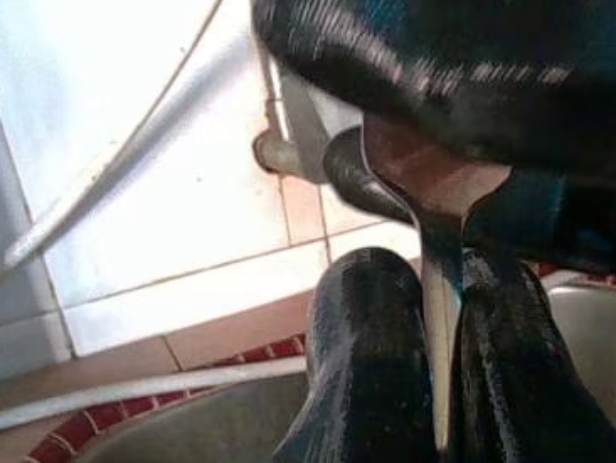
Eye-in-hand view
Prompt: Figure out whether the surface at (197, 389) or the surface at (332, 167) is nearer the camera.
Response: surface at (332, 167)

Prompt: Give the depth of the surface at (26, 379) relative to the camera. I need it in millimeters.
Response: 448

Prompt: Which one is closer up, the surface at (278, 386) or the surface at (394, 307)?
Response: surface at (394, 307)

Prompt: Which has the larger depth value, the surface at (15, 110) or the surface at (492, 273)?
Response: surface at (15, 110)

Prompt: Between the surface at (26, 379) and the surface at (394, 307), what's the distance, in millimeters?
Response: 423

